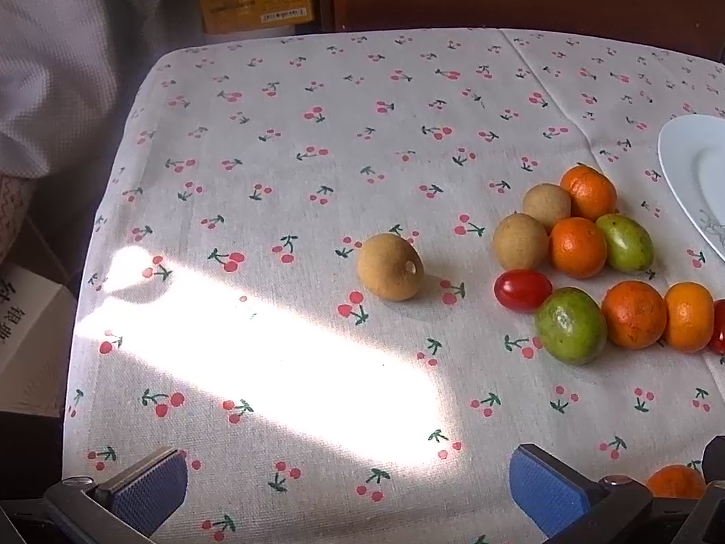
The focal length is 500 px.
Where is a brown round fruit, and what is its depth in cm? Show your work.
Pixel: (389, 266)
Edge pixels: (373, 236), (405, 299)
Apparent size = √((405 - 373)² + (299 - 236)²) = 71 px
True size ≈ 3.0 cm
Distance from the camera = focal length × true size / apparent size = 500 × 3.0 / 71 = 21.1 cm
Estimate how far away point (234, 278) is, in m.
0.229
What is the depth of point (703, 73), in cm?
36.1
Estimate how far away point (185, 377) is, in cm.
20.1
